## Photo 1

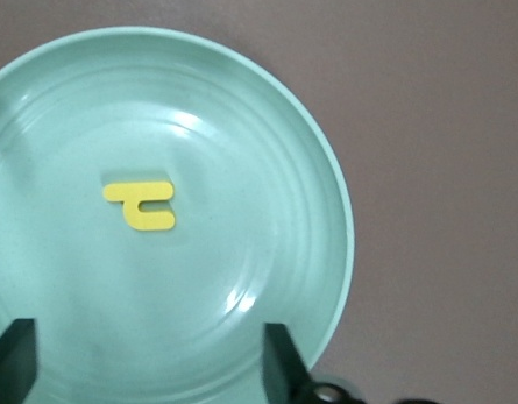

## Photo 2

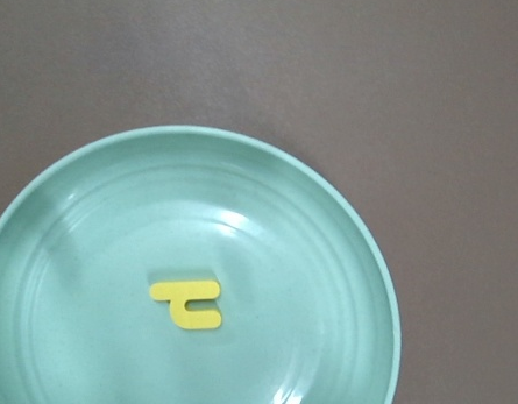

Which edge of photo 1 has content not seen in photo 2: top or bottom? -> bottom
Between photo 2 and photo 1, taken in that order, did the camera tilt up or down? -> down
